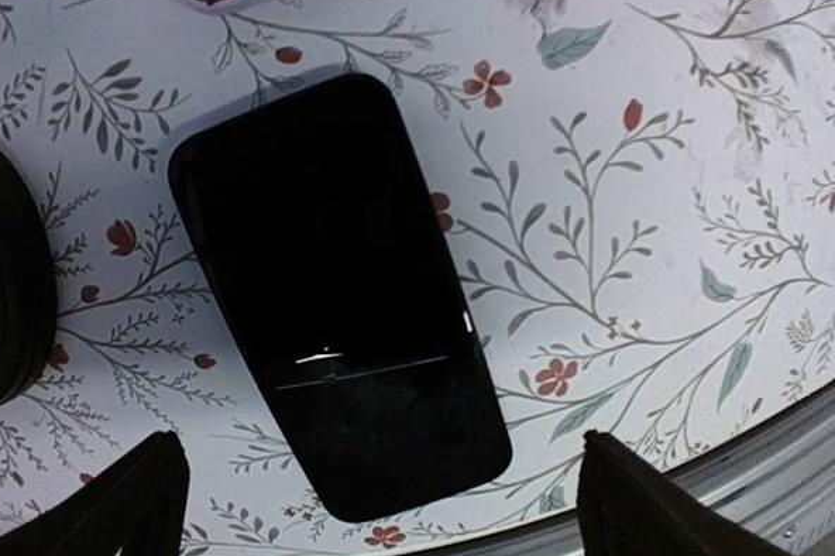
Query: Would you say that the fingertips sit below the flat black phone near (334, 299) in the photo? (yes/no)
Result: Yes
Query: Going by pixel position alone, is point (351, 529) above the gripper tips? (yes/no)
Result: No
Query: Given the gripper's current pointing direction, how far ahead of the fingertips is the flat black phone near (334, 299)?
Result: 5.6 centimetres
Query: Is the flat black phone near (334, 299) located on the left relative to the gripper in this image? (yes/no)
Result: Yes
